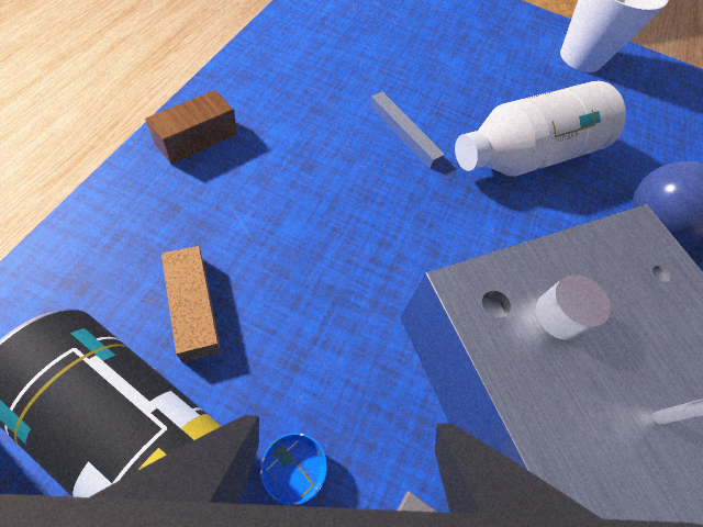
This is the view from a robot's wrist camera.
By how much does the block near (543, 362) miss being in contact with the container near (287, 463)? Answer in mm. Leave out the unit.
84
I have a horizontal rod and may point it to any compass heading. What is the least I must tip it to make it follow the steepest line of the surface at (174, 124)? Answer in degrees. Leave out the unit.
0
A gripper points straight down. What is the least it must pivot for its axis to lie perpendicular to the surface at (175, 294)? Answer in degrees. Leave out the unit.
0
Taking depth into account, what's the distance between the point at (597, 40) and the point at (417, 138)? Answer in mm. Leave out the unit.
236
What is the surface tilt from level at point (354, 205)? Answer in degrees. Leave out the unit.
0
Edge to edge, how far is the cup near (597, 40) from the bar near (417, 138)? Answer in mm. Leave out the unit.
222
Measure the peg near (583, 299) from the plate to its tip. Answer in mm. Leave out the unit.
22
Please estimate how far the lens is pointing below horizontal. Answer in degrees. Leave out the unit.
60
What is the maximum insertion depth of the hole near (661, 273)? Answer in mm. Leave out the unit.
4
